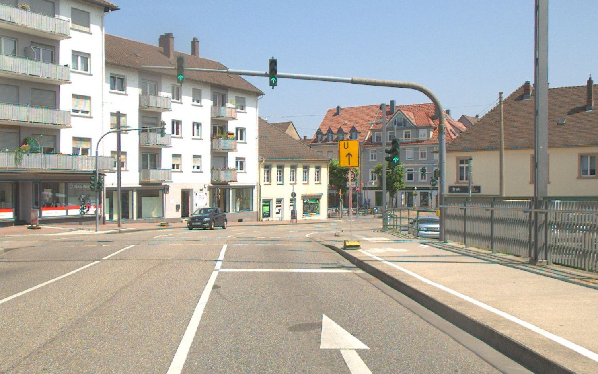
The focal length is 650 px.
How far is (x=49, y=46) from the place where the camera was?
4279cm

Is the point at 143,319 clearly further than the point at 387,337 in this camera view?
Yes

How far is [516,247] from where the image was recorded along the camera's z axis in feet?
47.3

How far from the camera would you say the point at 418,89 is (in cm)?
2220

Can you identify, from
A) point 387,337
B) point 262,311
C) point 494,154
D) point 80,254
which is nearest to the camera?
point 387,337

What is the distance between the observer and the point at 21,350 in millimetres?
6390

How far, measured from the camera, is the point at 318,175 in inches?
2970

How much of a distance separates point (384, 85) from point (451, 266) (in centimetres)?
1013

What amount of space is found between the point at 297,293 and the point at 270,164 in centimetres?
5760

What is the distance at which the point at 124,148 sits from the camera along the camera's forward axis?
50236 millimetres

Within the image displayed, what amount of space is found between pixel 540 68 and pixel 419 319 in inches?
274

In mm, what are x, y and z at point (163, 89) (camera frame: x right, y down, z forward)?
(-11316, -7753, 54185)

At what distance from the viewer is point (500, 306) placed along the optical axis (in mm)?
8374

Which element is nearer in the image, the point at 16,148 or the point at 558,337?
the point at 558,337

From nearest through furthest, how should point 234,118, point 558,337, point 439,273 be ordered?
point 558,337 < point 439,273 < point 234,118

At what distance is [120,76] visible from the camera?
50.0m

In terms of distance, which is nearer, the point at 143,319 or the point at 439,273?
the point at 143,319

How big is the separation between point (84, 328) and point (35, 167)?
35721 mm

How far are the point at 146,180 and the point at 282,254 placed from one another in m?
36.1

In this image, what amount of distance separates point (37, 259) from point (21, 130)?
27.0 m

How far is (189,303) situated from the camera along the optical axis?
9334 millimetres

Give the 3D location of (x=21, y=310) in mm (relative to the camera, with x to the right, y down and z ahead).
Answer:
(-3807, 1619, 8801)

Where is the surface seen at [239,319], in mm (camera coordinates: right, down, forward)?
(-752, 1579, 8101)
